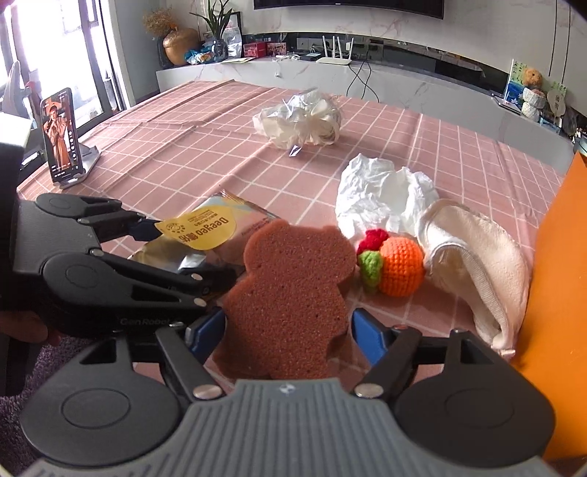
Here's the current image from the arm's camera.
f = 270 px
Q: depth of the surface at (224, 15)
Options: 344.5 cm | 224.0 cm | 145.6 cm | 94.7 cm
A: 145.6 cm
Q: Find how much deeper the surface at (328, 134) is than the surface at (186, 294) in this image.
Options: 42.8 cm | 20.7 cm
A: 20.7 cm
Q: Depth of the surface at (386, 49) from the viewer?
Options: 367.6 cm | 74.3 cm | 126.7 cm | 215.8 cm
A: 126.7 cm
Q: Distance from the surface at (152, 319) to the surface at (186, 294)?
Options: 1.2 cm | 2.5 cm | 5.4 cm
A: 2.5 cm
Q: From where this photo was taken, how far away is the surface at (152, 319)?
Options: 11.5 cm | 6.4 cm | 20.7 cm
A: 11.5 cm
Q: For this image, determine the depth of the surface at (314, 337).
Options: 20.6 cm | 13.2 cm
A: 13.2 cm
Q: camera to the surface at (171, 292) distance pls
Options: 12.9 cm | 4.5 cm | 9.0 cm | 6.4 cm
A: 12.9 cm
